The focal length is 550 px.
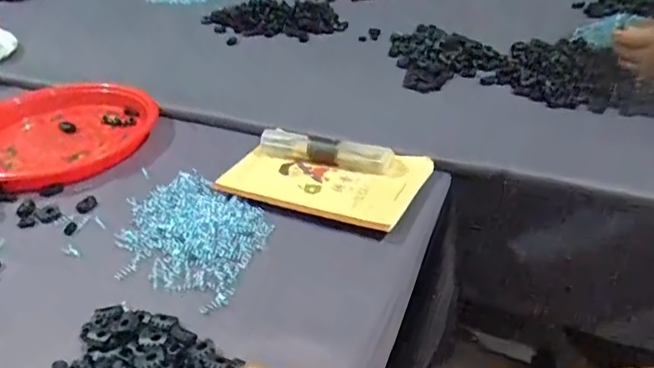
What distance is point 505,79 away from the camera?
84.8 centimetres

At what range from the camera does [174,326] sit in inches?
17.48

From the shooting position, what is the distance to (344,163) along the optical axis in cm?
63.8

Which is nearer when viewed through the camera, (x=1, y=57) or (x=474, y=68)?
(x=474, y=68)

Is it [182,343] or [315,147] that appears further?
[315,147]

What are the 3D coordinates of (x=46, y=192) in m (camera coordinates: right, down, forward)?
(-0.321, 0.010, 0.633)

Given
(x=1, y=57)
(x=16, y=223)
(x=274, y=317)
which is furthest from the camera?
(x=1, y=57)

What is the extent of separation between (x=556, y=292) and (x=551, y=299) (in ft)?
0.052

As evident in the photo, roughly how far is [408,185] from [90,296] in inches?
13.05

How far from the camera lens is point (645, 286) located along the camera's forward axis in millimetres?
641

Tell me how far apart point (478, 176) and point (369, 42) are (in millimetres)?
463

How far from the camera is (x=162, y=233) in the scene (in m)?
0.557

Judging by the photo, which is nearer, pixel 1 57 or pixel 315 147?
pixel 315 147

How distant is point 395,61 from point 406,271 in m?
0.497

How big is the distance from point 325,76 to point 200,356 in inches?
30.37

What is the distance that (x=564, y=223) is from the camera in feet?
2.048

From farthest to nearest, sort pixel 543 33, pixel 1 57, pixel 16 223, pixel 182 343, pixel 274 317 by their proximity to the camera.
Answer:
pixel 543 33
pixel 1 57
pixel 16 223
pixel 274 317
pixel 182 343

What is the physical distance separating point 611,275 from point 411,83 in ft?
1.307

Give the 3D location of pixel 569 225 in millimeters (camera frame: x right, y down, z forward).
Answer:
(273, 47, 625)

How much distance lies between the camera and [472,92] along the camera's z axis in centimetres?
84.9

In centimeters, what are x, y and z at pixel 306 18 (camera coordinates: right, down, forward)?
(-4.1, -33.7, 112.8)

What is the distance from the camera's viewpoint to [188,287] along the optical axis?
1.632 feet

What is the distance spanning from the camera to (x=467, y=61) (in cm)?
88.2
